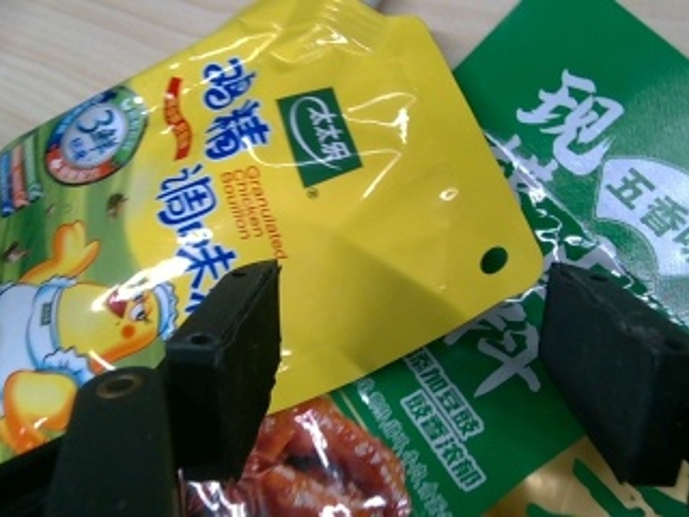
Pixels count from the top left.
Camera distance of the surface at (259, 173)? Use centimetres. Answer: 14.5 centimetres.
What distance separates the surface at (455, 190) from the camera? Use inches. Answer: 4.8 inches.
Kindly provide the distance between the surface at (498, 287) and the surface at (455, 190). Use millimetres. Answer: 30 millimetres.
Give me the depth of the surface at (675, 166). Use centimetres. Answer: 11.6 centimetres.
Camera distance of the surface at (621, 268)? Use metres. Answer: 0.116 metres.
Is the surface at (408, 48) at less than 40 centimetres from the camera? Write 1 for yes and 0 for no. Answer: 1
